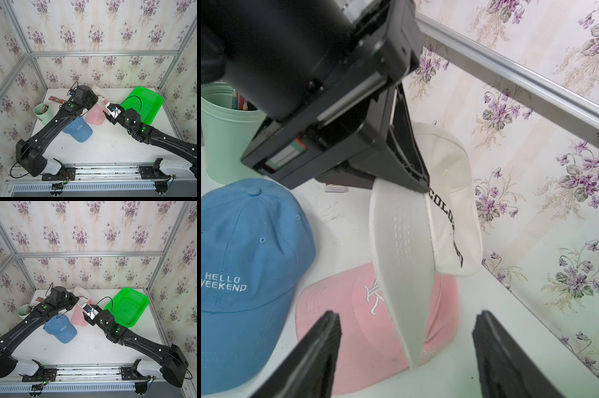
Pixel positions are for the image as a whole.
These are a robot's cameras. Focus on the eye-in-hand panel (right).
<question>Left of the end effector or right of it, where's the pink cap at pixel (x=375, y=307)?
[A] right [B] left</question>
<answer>B</answer>
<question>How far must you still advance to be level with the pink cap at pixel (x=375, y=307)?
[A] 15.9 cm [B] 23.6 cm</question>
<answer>A</answer>
